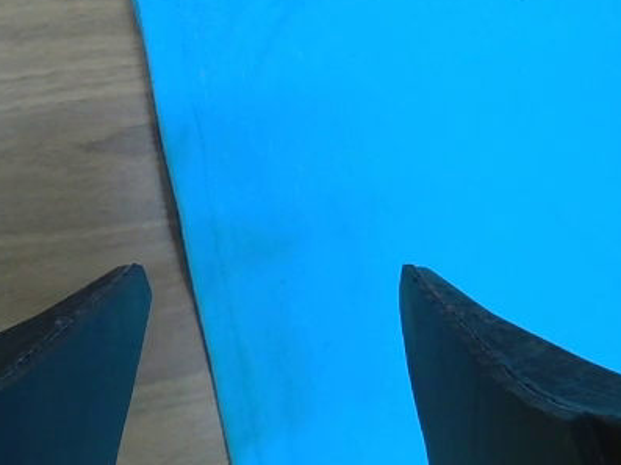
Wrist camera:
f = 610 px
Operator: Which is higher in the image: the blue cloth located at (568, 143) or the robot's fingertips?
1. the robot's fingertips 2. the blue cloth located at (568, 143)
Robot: 2. the blue cloth located at (568, 143)
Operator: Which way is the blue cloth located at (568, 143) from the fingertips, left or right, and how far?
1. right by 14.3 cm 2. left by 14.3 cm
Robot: 1. right by 14.3 cm
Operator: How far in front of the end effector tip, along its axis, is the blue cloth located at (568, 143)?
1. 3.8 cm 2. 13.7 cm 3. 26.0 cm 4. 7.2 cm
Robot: 2. 13.7 cm
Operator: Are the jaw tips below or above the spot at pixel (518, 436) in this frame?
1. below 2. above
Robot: 2. above
